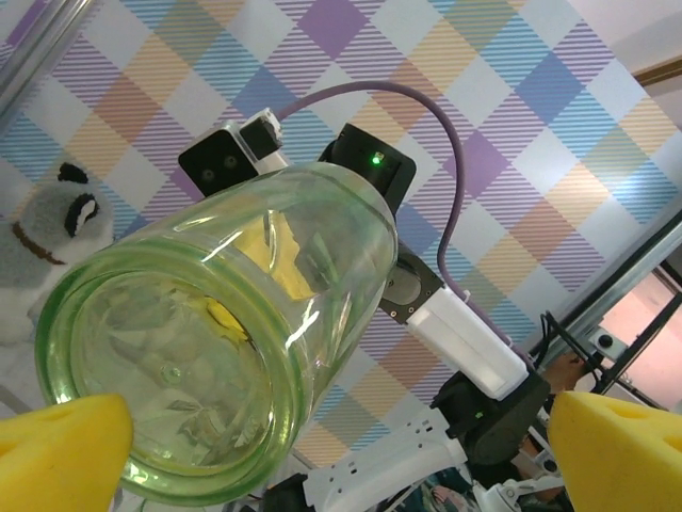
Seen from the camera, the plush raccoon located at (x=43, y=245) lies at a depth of 530 mm.
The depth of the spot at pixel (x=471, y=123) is 736 mm.
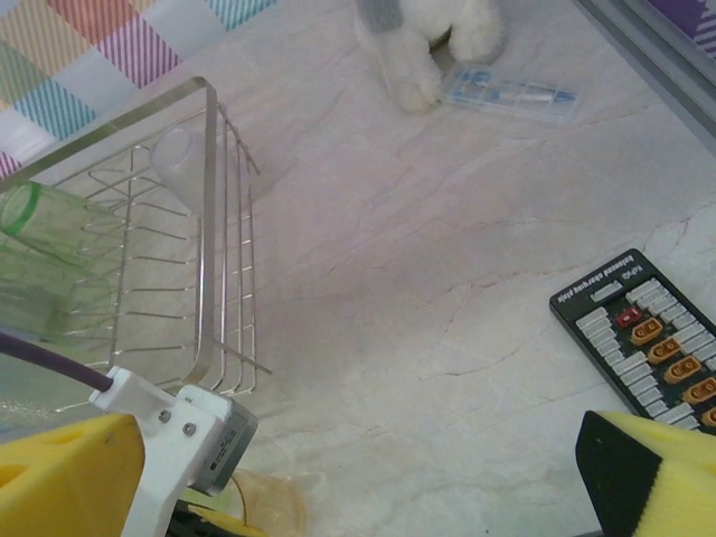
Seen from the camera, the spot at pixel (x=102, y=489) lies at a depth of 80 mm.
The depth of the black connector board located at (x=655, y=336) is 271 mm.
